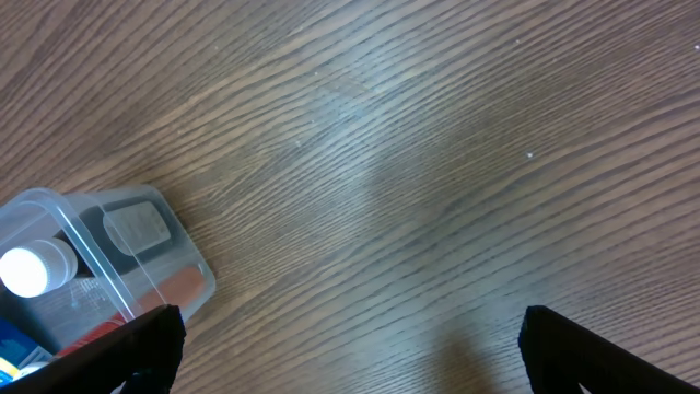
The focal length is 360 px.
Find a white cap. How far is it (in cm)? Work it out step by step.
Pixel: (39, 263)
Edge pixels: (28, 243), (47, 291)
Size in pixels = sqrt((47 - 28)^2 + (291 - 243)^2) = 52 px
Physical size ≈ 2.9 cm
Depth = focal length * physical size / size in pixels = 360 * 2.9 / 52 = 20.1 cm
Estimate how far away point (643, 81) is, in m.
0.231
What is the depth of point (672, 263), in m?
0.249
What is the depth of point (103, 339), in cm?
7.2
